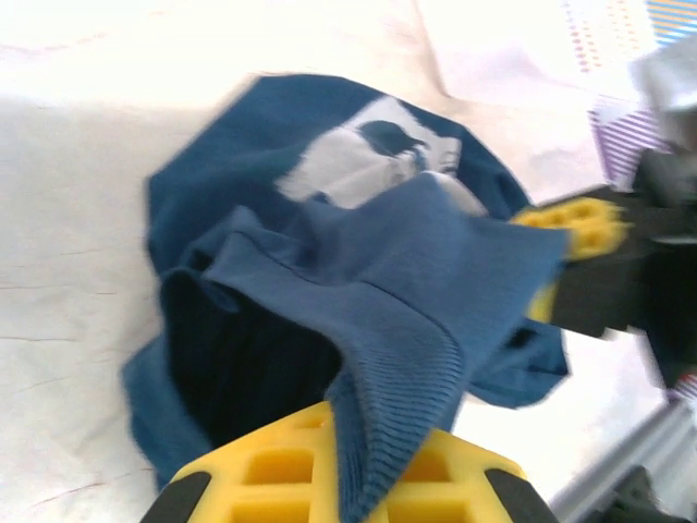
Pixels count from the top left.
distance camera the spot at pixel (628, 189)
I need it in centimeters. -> 21.4 centimeters.
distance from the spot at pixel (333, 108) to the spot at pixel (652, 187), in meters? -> Roughly 0.208 meters.
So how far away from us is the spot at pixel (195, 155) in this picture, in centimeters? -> Roughly 25.1 centimeters.
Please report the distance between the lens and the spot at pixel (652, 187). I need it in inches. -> That's 7.9 inches.
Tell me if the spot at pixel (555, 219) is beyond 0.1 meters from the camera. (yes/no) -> Yes.
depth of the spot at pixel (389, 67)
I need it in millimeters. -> The spot at pixel (389, 67) sits about 379 millimeters away.
